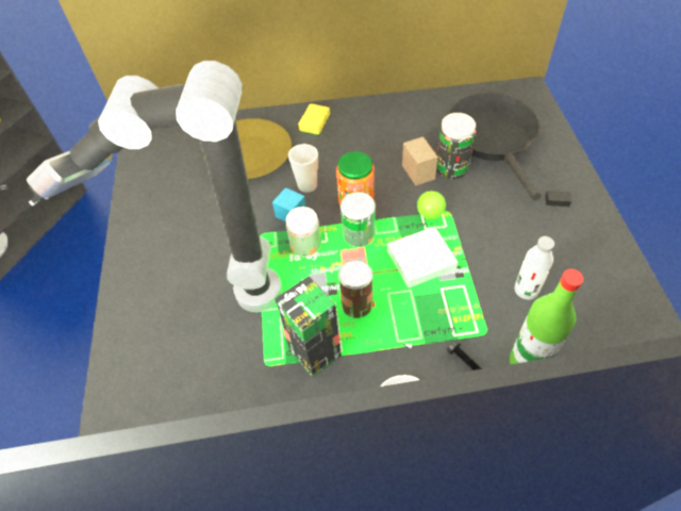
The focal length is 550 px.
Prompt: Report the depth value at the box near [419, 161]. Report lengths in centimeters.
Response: roughly 129.5cm

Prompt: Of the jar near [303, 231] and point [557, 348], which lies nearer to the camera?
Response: point [557, 348]

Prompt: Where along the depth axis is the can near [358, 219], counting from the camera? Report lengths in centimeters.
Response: roughly 116.5cm

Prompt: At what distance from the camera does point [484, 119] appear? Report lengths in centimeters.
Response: roughly 148.1cm

